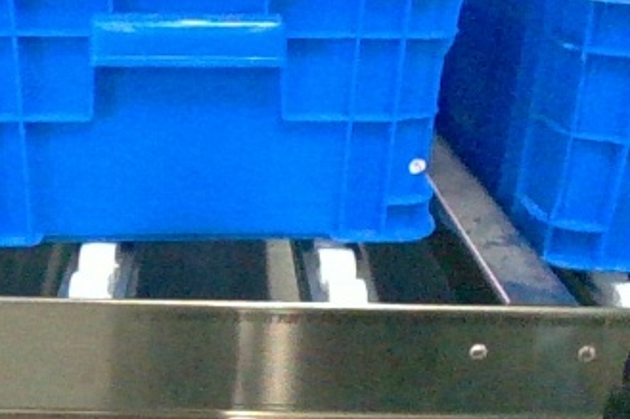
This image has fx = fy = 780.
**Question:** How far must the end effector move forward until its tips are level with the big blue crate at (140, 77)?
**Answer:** about 31.9 cm

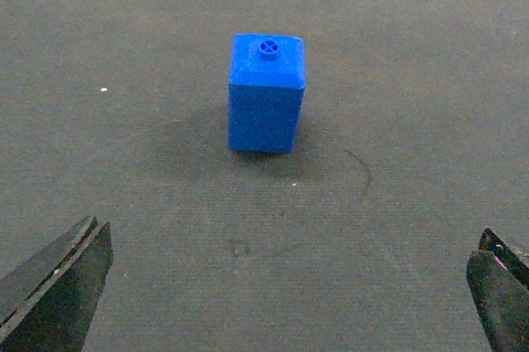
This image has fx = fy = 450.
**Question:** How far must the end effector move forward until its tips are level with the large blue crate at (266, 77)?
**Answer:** about 16.0 cm

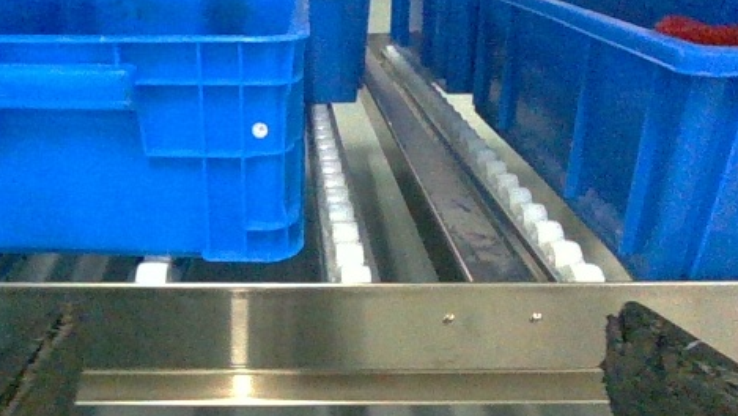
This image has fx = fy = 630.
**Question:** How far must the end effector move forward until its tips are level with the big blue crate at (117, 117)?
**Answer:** about 30.0 cm

